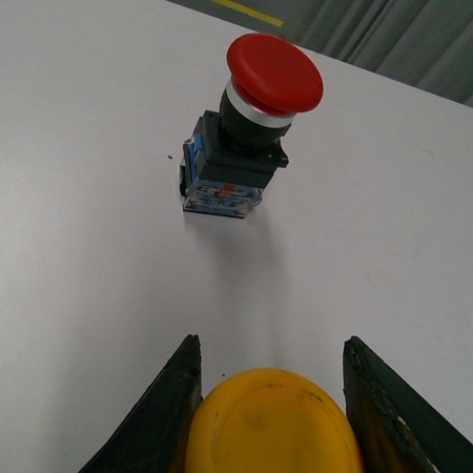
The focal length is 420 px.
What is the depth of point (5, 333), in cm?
14.2
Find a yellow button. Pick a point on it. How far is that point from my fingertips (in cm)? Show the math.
Where the fingertips would meet: at (259, 351), depth ≈ 10.0 cm
Yellow button: at (271, 440), depth ≈ 7.6 cm
Forward = object depth - fingertip depth = 7.6 - 10.0 = -2.4 cm
Right of the fingertips ≈ 0.0 cm
Down from the fingertips ≈ 1.1 cm
Total distance = sqrt(forward^2 + right^2 + down^2) = sqrt((-2.4)^2 + 0.0^2 + 1.1^2) = 2.6 cm
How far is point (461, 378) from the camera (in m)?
0.209
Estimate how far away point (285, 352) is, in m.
0.179
